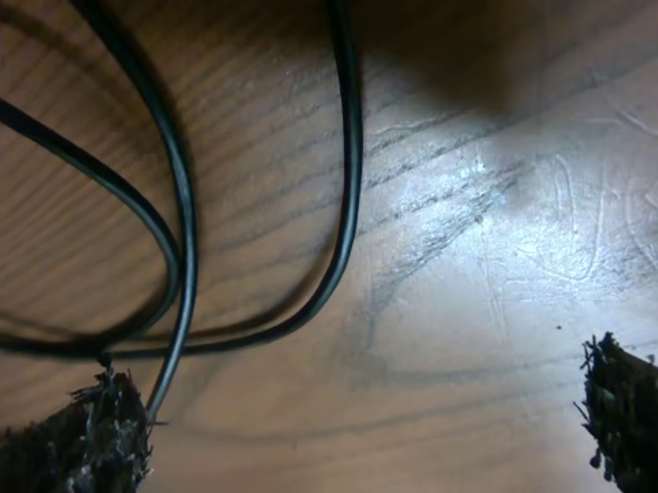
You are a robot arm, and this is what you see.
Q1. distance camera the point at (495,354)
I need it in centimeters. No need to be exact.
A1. 15

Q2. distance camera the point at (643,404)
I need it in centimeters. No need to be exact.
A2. 7

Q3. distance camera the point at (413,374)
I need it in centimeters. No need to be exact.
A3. 16

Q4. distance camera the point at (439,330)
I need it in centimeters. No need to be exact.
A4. 15

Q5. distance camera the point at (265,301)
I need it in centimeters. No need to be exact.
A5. 15

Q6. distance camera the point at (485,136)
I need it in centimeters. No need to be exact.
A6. 11

